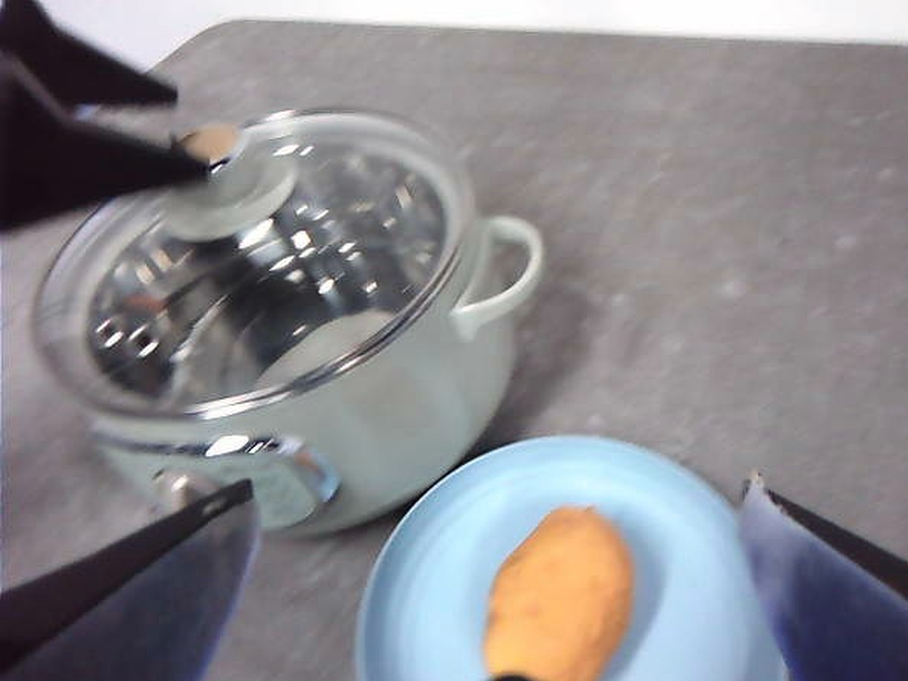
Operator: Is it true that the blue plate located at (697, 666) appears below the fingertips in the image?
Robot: Yes
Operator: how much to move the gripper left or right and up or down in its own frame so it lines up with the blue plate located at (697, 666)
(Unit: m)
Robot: Right 0.092 m; down 0.176 m
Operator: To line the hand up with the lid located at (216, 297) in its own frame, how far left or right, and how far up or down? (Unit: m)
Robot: Left 0.185 m; down 0.050 m
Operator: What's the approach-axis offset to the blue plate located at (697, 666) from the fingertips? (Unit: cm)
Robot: Roughly 13.5 cm
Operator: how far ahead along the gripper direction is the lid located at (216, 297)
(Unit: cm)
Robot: Roughly 32.2 cm
